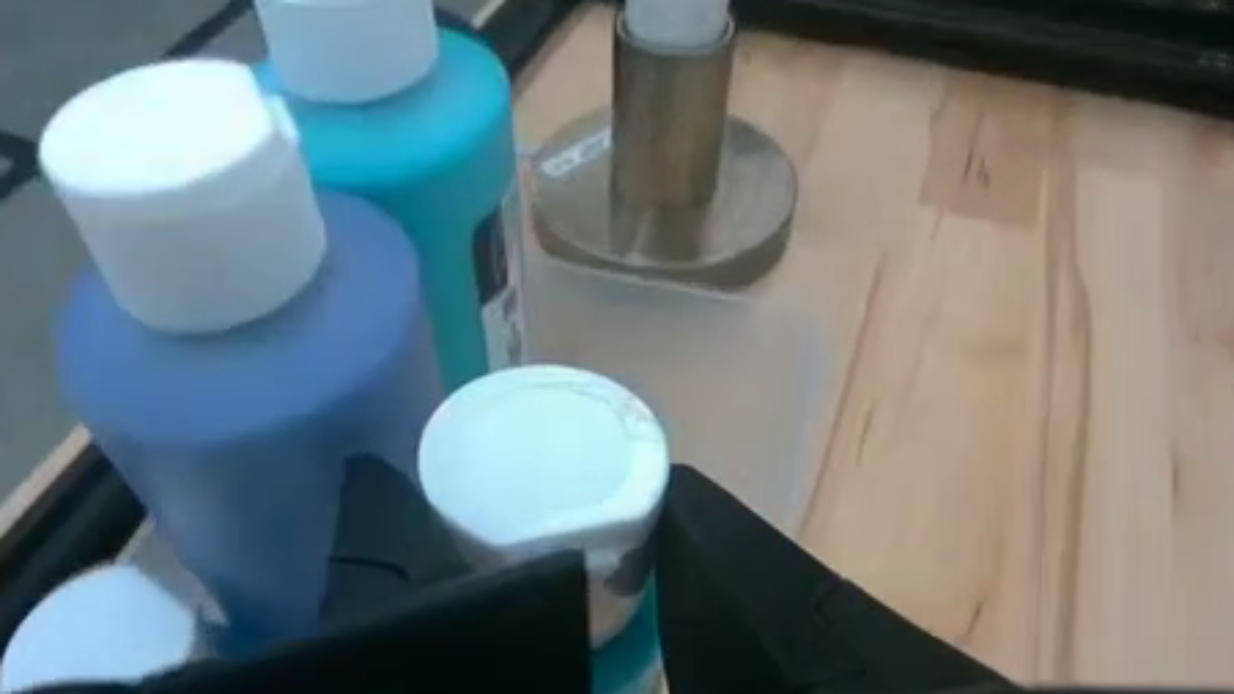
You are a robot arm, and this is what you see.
**With focus locked on the tall teal bottle at 396,89, does the white cap at 171,146 sit in front of the focus or behind the focus?**
in front of the focus

**Scanning the image like a line of Arabic text, which would you come to first, the white cap at 171,146 or the tall teal bottle at 396,89?**
the tall teal bottle

**Would the white cap at 171,146 need a longer hook than the tall teal bottle at 396,89 to pull it in to the camera?**
no

**Moving leftward in the image from the white cap at 171,146, is the gripper heading away from or toward the tall teal bottle at 396,89?**
away from

